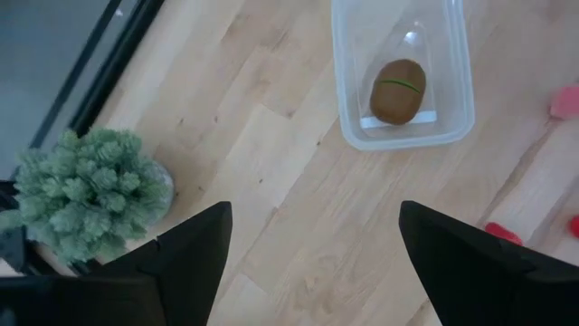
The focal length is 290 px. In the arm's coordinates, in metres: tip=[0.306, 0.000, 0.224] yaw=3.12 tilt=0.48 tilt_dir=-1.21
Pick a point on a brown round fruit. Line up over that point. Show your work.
Brown round fruit: at (399, 90)
Spot straight below the gripper: (341, 201)
Error right in the picture ≈ 0.061 m
Error up in the picture ≈ 0.109 m
Picture right, in the arm's axes = (cos(yaw), sin(yaw)) = (cos(3.12), sin(3.12)) = (-1.000, 0.022)
Picture up, in the arm's axes = (-sin(yaw), cos(yaw)) = (-0.022, -1.000)
Move = error right × picture right + error up × picture up = 0.061 × (-1.000, 0.022) + 0.109 × (-0.022, -1.000) = (-0.063, -0.108) m
Target = tip + move = (0.306, 0.000) + (-0.063, -0.108) = (0.243, -0.108) m
Distance to move = √((-0.063)² + (-0.108)²) = 0.125 m
Lined up to begin with (within 0.02 m)? 0.125 ≥ 0.02, so no
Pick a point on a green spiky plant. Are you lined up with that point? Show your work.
Green spiky plant: at (95, 191)
Spot straight below the gripper: (341, 201)
Error right in the picture ≈ -0.229 m
Error up in the picture ≈ 0.012 m
Picture right, in the arm's axes = (cos(yaw), sin(yaw)) = (cos(3.12), sin(3.12)) = (-1.000, 0.022)
Picture up, in the arm's axes = (-sin(yaw), cos(yaw)) = (-0.022, -1.000)
Move = error right × picture right + error up × picture up = -0.229 × (-1.000, 0.022) + 0.012 × (-0.022, -1.000) = (0.229, -0.017) m
Target = tip + move = (0.306, 0.000) + (0.229, -0.017) = (0.535, -0.017) m
Distance to move = √(0.229² + (-0.017)²) = 0.230 m
Lined up (within 0.02 m)? 0.230 ≥ 0.02, so no
